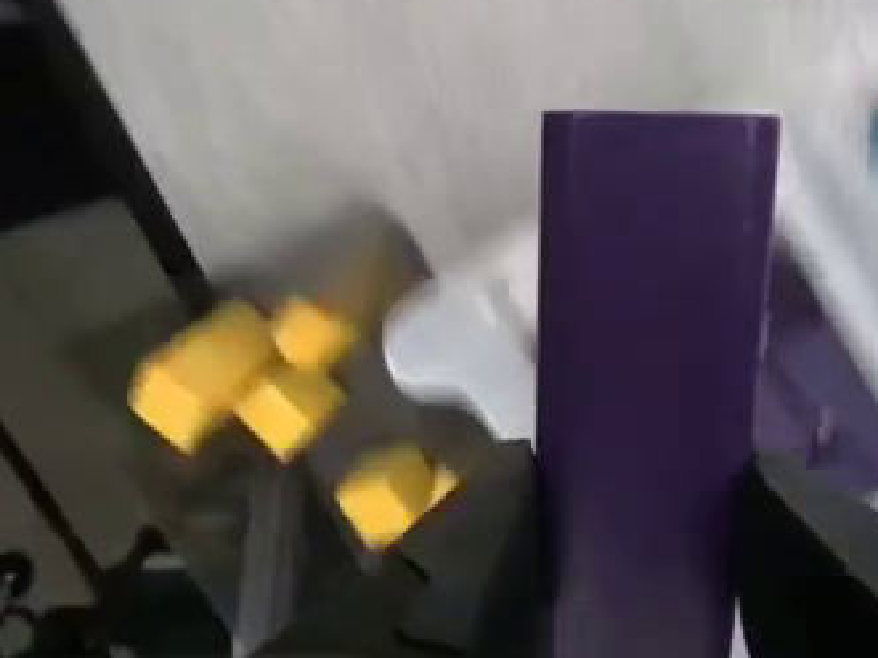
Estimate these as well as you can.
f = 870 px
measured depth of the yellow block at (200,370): 363 millimeters
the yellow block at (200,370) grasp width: 38 millimeters
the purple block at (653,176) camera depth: 85 millimeters
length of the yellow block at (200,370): 65 millimeters
